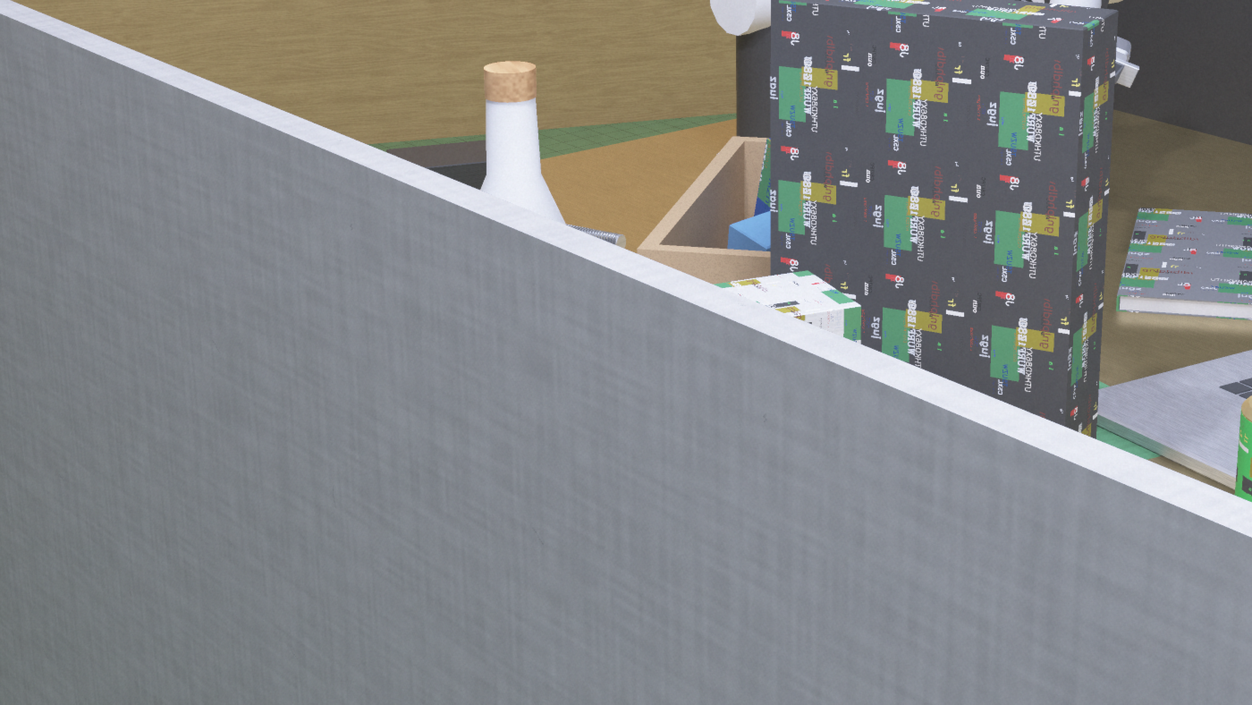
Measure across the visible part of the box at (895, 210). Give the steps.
True size ≈ 20.8 cm
Endpoints: (771, 204), (1106, 222)
Size in pixels = √((1106 − 771)² + (222 − 204)²) = 335 px
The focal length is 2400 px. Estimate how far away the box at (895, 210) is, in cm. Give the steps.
Distance = focal length × true size ÷ size in pixels = 2400 × 20.8 ÷ 335 = 149.0 cm
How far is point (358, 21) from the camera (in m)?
5.020
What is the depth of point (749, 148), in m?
1.905
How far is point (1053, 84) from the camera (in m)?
1.389
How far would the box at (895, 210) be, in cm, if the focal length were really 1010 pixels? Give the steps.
Distance = focal length × true size ÷ size in pixels = 1010 × 20.8 ÷ 335 = 62.7 cm
